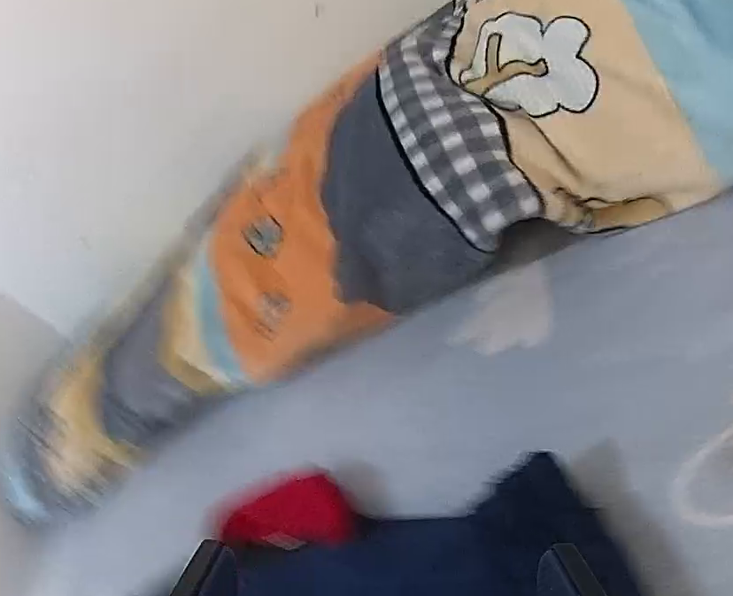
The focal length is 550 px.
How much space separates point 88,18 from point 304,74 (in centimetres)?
41.6

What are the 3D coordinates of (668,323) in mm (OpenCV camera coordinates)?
(161, 8, 261)

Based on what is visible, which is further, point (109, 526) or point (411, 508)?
point (109, 526)

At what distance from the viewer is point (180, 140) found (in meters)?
0.973

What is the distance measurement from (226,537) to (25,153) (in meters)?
0.996

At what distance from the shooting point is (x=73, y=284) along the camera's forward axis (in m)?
1.230

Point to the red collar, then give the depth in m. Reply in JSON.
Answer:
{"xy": [290, 514], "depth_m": 0.368}

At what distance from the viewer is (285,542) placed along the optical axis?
1.157 feet

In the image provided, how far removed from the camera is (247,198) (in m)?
0.564

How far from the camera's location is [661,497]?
7.98 inches

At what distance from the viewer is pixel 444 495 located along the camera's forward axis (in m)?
0.303

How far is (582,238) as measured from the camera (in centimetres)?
35.8

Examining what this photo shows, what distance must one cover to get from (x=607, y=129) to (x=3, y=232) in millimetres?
1313

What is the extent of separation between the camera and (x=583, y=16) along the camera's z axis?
0.299m

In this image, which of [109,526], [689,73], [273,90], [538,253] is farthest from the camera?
[273,90]

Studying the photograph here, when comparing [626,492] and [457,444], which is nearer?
[626,492]

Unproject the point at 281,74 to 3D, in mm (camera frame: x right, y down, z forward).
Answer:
(-146, -391, 883)

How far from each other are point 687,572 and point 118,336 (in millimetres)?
702
